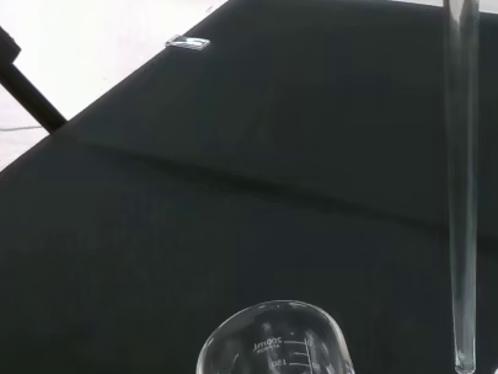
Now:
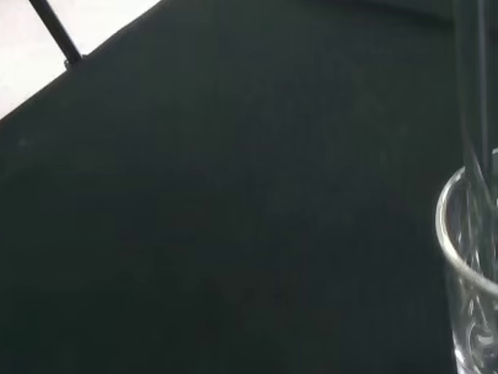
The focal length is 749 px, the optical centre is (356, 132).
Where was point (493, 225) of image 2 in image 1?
[247, 367]
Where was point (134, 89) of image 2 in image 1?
out of view
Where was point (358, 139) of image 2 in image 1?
[172, 290]
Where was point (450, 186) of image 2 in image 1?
[210, 338]
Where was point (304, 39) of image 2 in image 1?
[132, 202]
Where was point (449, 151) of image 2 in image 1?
[246, 296]
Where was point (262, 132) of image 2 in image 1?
[90, 288]
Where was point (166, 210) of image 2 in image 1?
[0, 366]
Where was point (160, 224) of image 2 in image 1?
out of view
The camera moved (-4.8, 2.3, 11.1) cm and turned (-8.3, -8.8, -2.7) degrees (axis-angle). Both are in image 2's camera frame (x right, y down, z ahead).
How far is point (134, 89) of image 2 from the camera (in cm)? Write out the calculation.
Match in image 1: out of view, so can't triangulate
Depth by eye ≈ 49.2 cm
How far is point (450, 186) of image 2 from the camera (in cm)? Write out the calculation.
Match in image 1: (210, 338)
Lens distortion: small
Corrected for the turn = (210, 338) rotated by (8.3, 8.8, 2.7) degrees = (323, 218)
Shift in x = 323 − 450 = -127 px
Pixels from centre = 323 − 356 = -33 px
Depth = (focal length × move right − pixels from centre × move ahead) / shift = (749 × (-4.8) − (-33) × 11.1) / (-127) = (-3595.2 − (-366.3)) / (-127) = -3228.9 / (-127) = 25.4 cm
